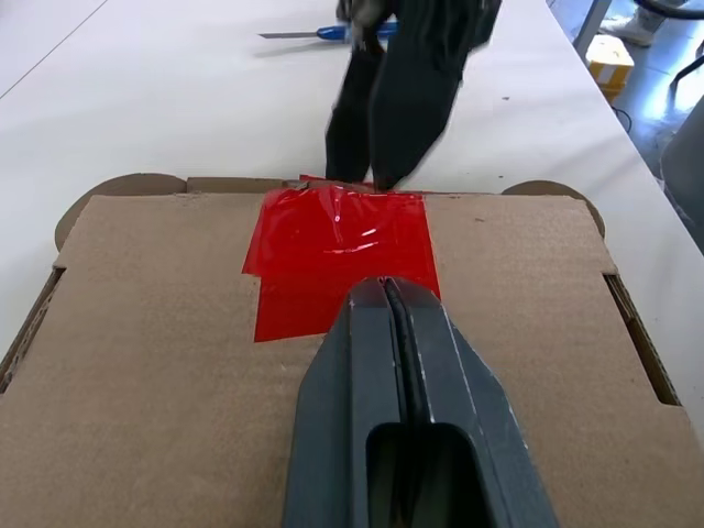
What's the camera depth reading for point column 549, row 435?
A) 8.7 cm B) 1.2 cm C) 4.4 cm D) 2.3 cm
Answer: A) 8.7 cm
Find the distance between point column 537, row 355 and point column 179, row 337.
A) 8.3 cm B) 5.6 cm C) 12.3 cm D) 18.2 cm
Answer: A) 8.3 cm
Next, the distance between point column 277, row 326 and point column 497, row 337.
A) 3.5 cm B) 5.2 cm
Answer: B) 5.2 cm
What distance separates point column 537, row 355 from the camera?
A) 16.9 cm B) 9.9 cm
Answer: B) 9.9 cm
Find the depth of point column 609, row 278.
A) 11.4 cm B) 22.4 cm
Answer: A) 11.4 cm
Point column 497, row 337 — depth?
A) 19.6 cm B) 10.2 cm
Answer: B) 10.2 cm
What's the distance from my viewpoint to point column 277, row 326?
A) 10.2 cm B) 20.9 cm
Answer: A) 10.2 cm
